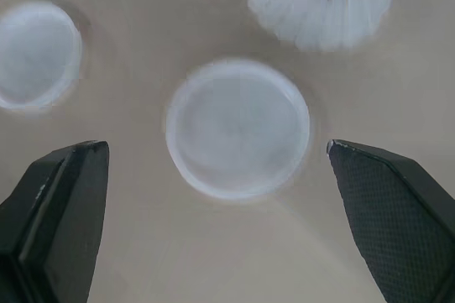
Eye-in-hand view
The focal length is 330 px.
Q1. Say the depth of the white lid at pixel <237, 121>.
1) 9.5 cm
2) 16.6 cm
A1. 2) 16.6 cm

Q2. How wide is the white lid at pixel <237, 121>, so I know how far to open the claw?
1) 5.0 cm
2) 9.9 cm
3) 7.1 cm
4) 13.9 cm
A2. 3) 7.1 cm

